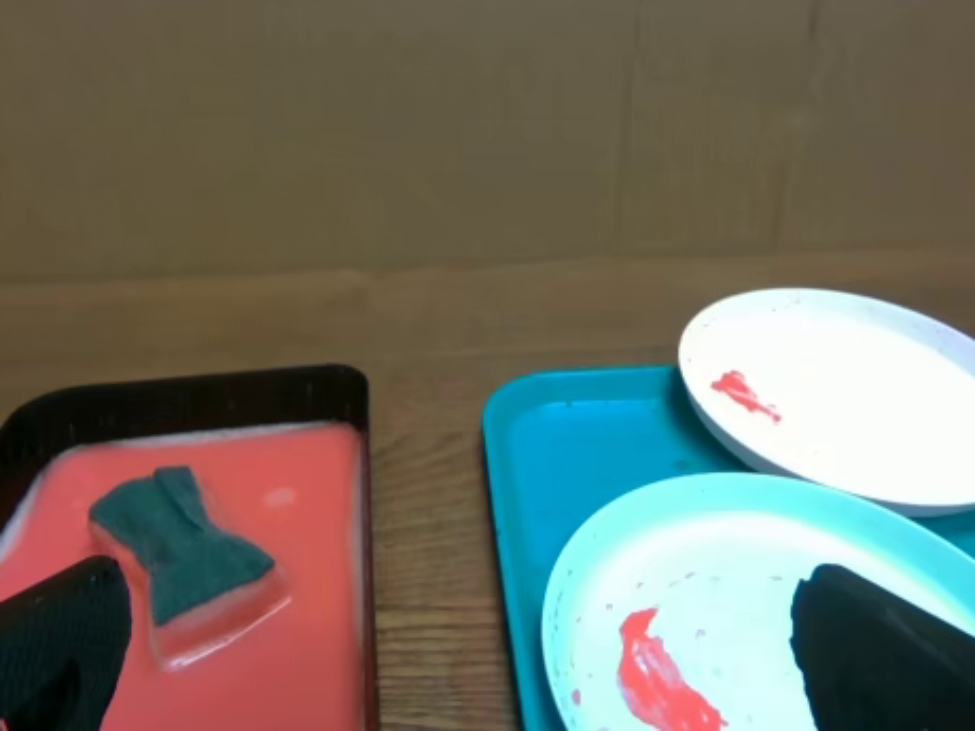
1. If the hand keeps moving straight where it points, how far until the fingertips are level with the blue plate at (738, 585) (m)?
About 0.152 metres.
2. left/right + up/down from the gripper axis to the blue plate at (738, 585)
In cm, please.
Go 12.0 centimetres right and 15.0 centimetres down.
